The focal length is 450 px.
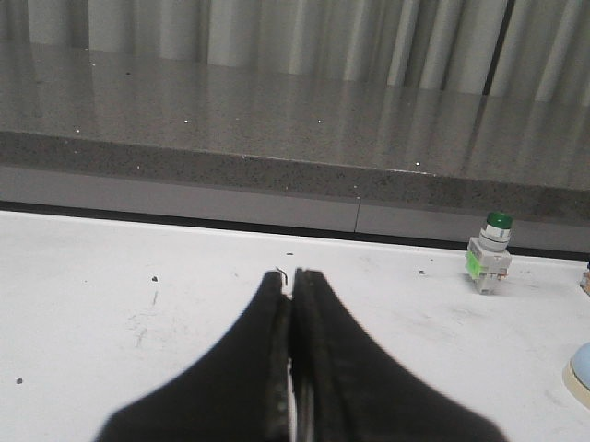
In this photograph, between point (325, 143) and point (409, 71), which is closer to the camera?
point (325, 143)

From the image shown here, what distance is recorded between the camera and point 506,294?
478 mm

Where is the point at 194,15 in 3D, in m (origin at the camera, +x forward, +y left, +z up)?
(1.083, 0.240, 0.441)

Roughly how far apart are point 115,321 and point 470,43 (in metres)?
1.050

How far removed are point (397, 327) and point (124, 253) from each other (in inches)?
11.11

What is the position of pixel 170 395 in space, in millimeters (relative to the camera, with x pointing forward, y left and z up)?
(64, 18, -27)

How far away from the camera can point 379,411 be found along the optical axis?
0.062 metres

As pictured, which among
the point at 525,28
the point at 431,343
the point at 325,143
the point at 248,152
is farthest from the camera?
the point at 525,28

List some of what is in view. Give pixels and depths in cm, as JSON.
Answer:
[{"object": "white bench", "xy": [112, 305], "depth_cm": 39.4}]

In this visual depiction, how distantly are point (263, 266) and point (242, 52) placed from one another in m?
0.773

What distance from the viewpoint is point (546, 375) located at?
374 mm

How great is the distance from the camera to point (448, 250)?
55.6 cm

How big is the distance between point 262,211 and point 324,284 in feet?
1.417

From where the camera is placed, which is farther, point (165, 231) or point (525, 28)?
point (525, 28)

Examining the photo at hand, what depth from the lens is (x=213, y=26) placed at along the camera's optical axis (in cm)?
107.0

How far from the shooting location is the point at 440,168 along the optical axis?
538mm

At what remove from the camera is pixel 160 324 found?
37.7cm

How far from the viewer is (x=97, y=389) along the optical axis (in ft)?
1.022
